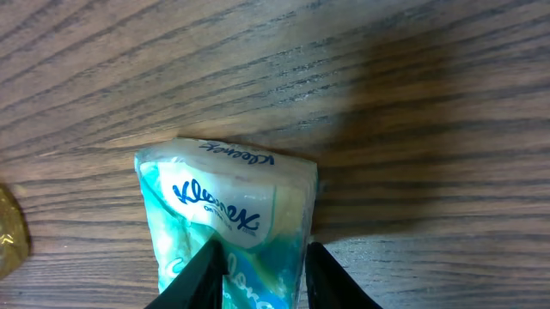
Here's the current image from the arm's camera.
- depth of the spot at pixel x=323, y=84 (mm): 83
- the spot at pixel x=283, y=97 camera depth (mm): 88
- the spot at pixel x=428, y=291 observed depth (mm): 99
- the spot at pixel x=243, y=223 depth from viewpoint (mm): 81
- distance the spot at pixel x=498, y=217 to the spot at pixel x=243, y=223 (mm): 77
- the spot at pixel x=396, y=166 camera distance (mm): 86
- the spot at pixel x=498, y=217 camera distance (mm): 84
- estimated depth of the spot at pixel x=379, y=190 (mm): 90
